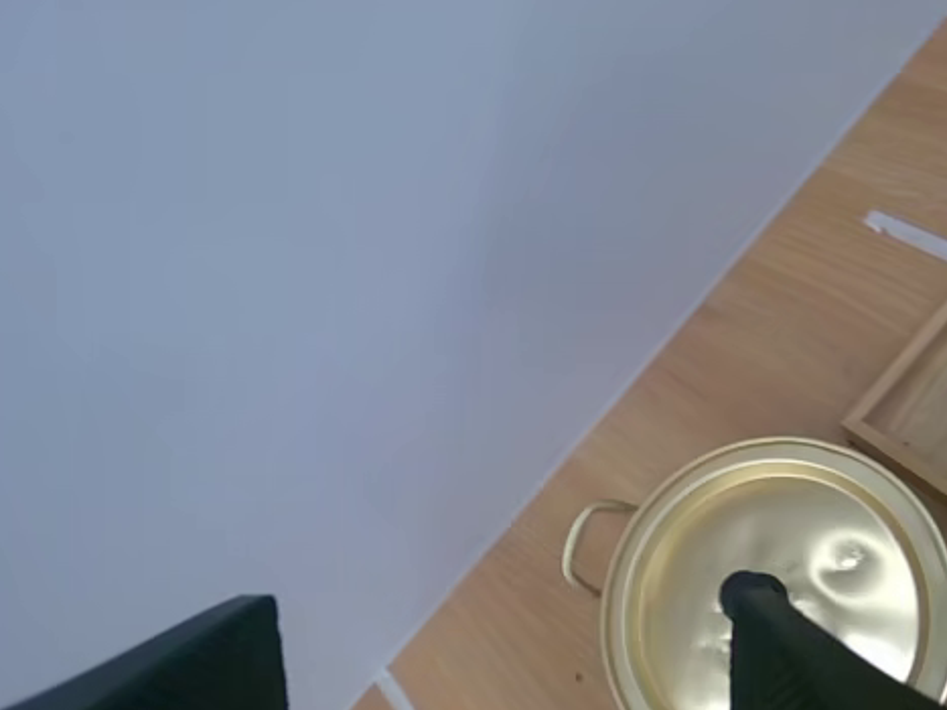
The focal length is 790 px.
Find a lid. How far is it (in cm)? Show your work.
Position in the image: (808, 512)
Endpoints: (613, 686), (932, 522)
Span in pixels = √((932 − 613)² + (686 − 522)²) = 359 px
Physical span ≈ 18.5 cm
Distance from the camera = focal length × physical span / span in pixels = 790 × 18.5 / 359 = 40.7 cm
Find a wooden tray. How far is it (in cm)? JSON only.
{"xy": [937, 418], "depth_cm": 45.9}
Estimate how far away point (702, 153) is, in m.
0.500
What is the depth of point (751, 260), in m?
0.596
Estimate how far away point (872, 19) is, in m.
0.528
